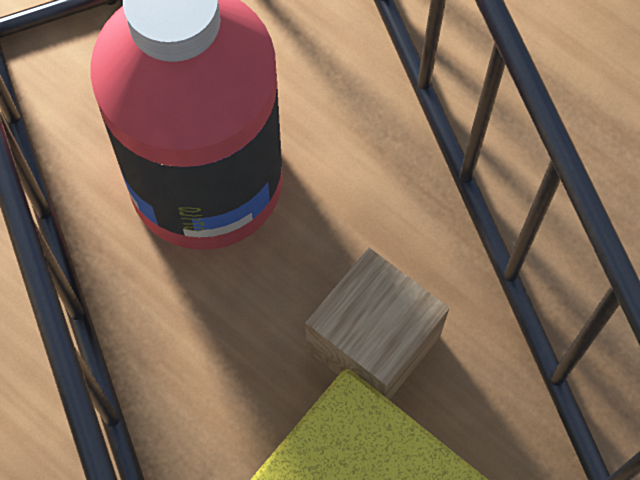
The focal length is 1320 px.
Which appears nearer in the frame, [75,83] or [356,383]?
[356,383]

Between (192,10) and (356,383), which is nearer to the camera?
(192,10)

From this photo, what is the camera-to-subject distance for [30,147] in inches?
21.53

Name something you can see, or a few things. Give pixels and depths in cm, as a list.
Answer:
- bottle (192, 116): 44.0 cm

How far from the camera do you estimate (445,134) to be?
548 millimetres

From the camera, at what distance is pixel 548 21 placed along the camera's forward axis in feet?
1.898

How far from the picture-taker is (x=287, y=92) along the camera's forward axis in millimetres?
566

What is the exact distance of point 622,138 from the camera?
0.559 metres

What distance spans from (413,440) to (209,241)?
4.66 inches

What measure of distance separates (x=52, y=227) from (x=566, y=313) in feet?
0.691

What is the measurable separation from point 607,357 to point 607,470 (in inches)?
1.87

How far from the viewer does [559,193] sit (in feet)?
1.805

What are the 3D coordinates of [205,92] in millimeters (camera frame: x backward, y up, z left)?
(-437, 49, 38)

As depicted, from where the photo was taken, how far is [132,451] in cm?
50.4

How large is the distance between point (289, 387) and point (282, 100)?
0.413 feet

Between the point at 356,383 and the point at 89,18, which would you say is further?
the point at 89,18

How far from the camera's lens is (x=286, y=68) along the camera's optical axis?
570 millimetres

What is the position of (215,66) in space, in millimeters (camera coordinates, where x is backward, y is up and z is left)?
(-434, 57, 34)
